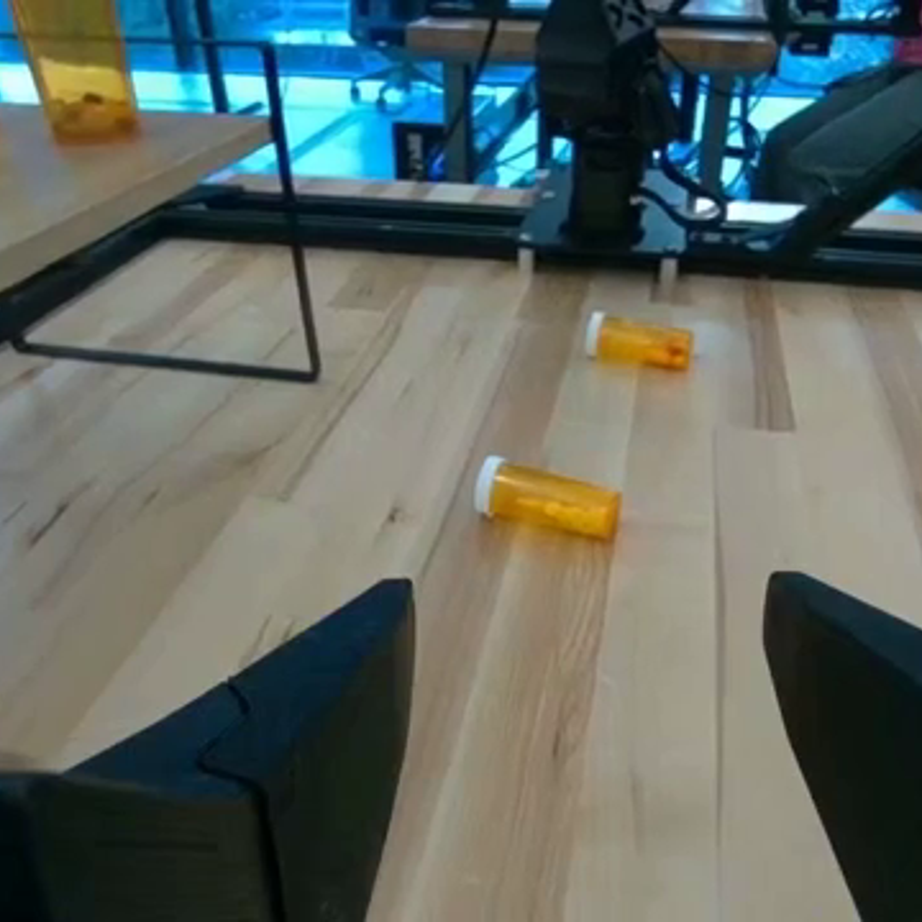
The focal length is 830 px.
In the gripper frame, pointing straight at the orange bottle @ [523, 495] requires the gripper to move down.
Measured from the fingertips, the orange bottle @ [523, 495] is 26.2 centimeters away.
